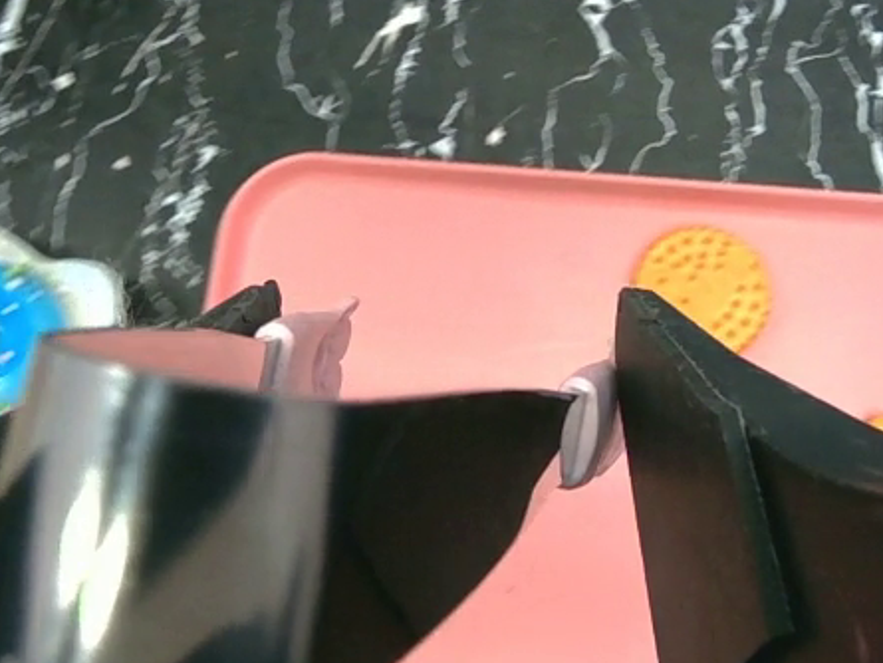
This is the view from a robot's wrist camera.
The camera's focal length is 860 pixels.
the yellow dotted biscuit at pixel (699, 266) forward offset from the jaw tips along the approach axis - 9.6 cm
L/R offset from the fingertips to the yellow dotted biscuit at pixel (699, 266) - 8.4 cm right
